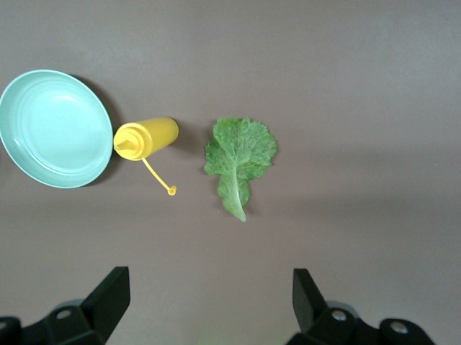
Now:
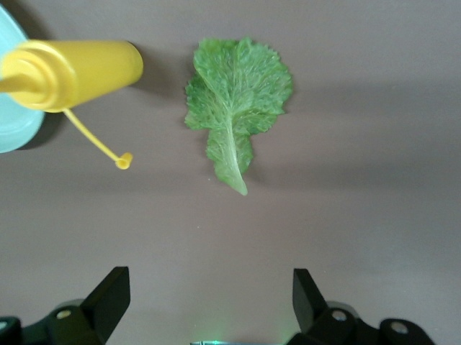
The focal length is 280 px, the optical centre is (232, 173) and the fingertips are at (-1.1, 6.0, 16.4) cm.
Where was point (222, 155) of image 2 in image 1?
[228, 193]
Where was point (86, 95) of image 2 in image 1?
[152, 150]
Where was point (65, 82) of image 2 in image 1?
[147, 144]
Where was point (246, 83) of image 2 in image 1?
[246, 145]
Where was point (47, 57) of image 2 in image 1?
[140, 131]
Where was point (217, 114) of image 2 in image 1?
[226, 165]
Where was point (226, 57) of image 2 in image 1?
[233, 128]
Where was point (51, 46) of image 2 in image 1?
[141, 125]
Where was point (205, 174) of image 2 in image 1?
[215, 207]
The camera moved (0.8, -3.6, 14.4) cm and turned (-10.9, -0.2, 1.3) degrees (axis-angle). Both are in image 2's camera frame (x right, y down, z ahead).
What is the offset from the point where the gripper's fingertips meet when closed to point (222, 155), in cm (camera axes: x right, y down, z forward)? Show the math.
Match in image 1: (228, 193)
Lens distortion: small, but the parallax is too slight for a reliable depth
Depth: about 33.0 cm
Right of the camera = (x - centre x) * depth / focal length = (222 - 232) * 33.0 / 280 = -1.2 cm
Down from the camera = (y - centre y) * depth / focal length = (155 - 173) * 33.0 / 280 = -2.1 cm
Offset = (right, down, depth) - fingertips = (-1.2, -2.1, 33.0) - (-1.1, 6.0, 16.4) = (-0.1, -8.1, 16.6) cm
Between the fingers? no
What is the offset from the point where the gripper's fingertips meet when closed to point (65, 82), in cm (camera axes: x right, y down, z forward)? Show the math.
Match in image 1: (147, 144)
Lens distortion: small
Corrected for the turn = (147, 144) rotated by (10.9, 0.2, -1.3) degrees = (144, 91)
Disparity in x = 144 - 65 = 79 px
Pixels from centre = 144 - 232 = -88 px
Depth = (focal length * move right - pixels from centre * move ahead) / disparity = (280 * 0.8 - (-88) * 14.4) / 79 = (224 - (-1267.2)) / 79 = 1491.2 / 79 = 18.9 cm
Right of the camera: about -11.4 cm
Down from the camera: about -6.3 cm
Offset = (right, down, depth) - fingertips = (-11.4, -6.3, 18.9) - (-1.1, 6.0, 16.4) = (-10.3, -12.3, 2.5) cm
Between the fingers? no
